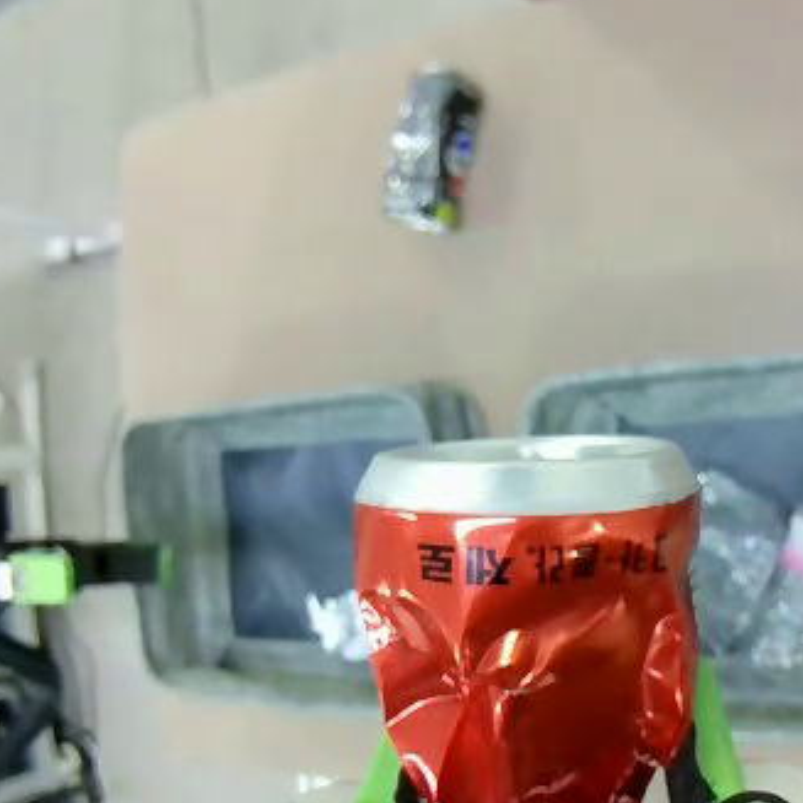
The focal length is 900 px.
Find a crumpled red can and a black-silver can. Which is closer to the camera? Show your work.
Crumpled red can: pixel (531, 696), depth ≈ 11.3 cm
Black-silver can: pixel (433, 143), depth ≈ 59.1 cm
Depths: 11.3 < 59.1
Answer: crumpled red can
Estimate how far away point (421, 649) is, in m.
0.117
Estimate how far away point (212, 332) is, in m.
0.733
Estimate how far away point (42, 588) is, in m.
0.403
